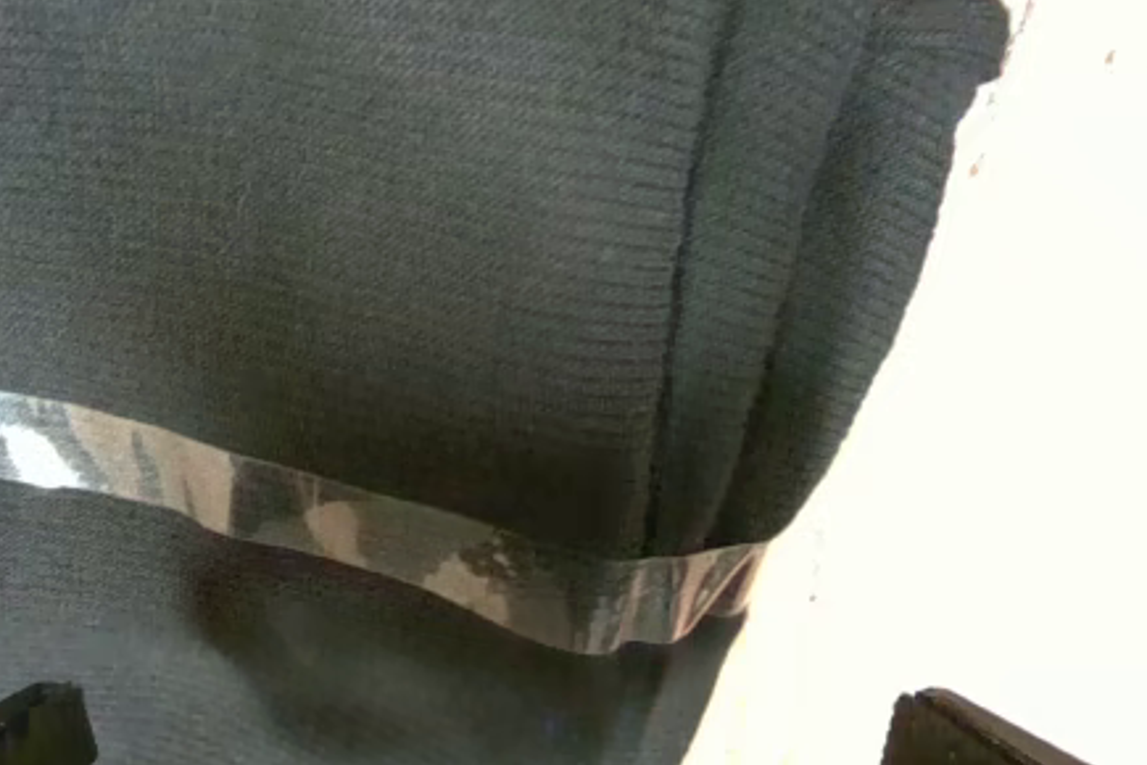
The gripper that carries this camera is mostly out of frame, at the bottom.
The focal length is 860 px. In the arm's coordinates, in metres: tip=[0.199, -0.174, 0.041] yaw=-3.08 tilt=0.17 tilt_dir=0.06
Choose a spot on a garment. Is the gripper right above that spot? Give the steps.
Garment: at (407, 214)
Going straight down, the gripper lands at: (508, 630)
Gap right in the picture ≈ -0.011 m
Gap up in the picture ≈ 0.054 m
Picture right, in the arm's axes = (cos(yaw), sin(yaw)) = (cos(-3.08), sin(-3.08)) = (-0.998, -0.062)
Picture up, in the arm's axes = (-sin(yaw), cos(yaw)) = (0.062, -0.998)
Move = gap right × picture right + gap up × picture up = -0.011 × (-0.998, -0.062) + 0.054 × (0.062, -0.998) = (0.014, -0.053) m
Target = tip + move = (0.199, -0.174) + (0.014, -0.053) = (0.213, -0.227) m
Distance to move = √(0.014² + (-0.053)²) = 0.055 m
Lined up (within 0.02 m)? 0.055 ≥ 0.02, so no
